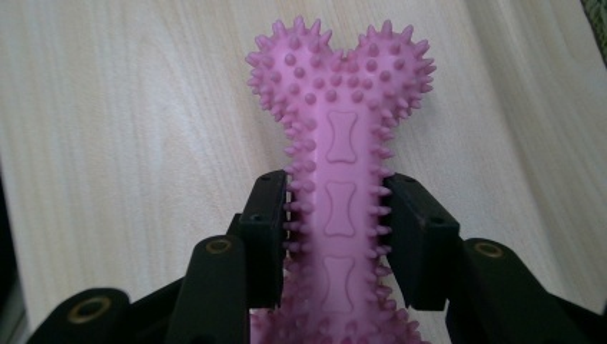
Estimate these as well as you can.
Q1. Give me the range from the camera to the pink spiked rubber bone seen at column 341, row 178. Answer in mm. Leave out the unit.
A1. 77

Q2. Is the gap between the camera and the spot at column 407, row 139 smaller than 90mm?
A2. No

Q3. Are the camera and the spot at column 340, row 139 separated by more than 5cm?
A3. Yes

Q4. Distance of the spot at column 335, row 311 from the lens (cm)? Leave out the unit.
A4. 7.2

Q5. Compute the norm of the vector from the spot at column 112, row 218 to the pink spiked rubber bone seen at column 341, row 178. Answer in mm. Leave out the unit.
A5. 96

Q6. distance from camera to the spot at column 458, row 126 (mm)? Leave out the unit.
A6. 121

